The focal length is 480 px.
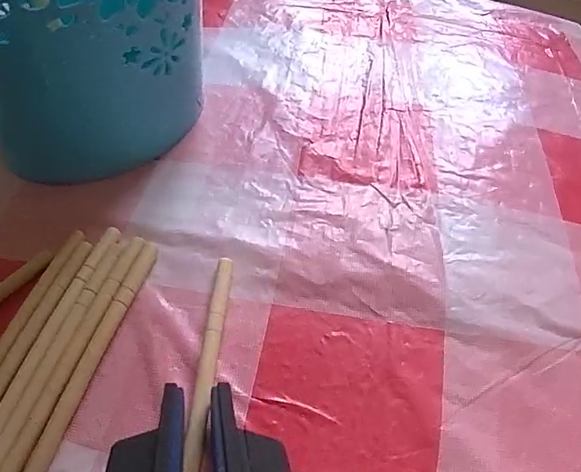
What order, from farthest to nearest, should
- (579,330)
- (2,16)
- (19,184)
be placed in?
(19,184), (579,330), (2,16)

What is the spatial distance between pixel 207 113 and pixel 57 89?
77 millimetres

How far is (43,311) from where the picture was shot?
0.448 feet

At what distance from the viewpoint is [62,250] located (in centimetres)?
15.3

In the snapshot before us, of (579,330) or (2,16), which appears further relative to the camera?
(579,330)

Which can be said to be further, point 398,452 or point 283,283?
point 283,283

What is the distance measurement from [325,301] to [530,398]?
0.238ft

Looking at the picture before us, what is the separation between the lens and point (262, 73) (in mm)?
224

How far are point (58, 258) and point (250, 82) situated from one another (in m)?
0.12

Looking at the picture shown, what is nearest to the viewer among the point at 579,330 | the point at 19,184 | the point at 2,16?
the point at 2,16

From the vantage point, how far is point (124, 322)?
0.14 metres

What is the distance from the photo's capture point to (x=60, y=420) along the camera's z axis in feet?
0.39

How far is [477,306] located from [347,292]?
44 millimetres

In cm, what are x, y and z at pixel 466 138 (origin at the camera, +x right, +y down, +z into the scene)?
(7.9, -4.3, 19.9)

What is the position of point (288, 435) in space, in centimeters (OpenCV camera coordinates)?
(0.1, 5.3, 12.2)

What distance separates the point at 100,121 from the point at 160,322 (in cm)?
7.6

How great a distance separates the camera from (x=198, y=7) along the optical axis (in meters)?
0.17

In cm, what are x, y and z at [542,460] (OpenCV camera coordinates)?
(7.7, 6.2, 11.6)

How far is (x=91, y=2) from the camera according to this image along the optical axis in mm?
121

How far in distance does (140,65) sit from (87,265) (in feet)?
0.23

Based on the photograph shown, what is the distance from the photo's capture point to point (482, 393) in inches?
5.10

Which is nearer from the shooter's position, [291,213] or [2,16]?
[2,16]

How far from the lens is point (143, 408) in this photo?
0.406 feet
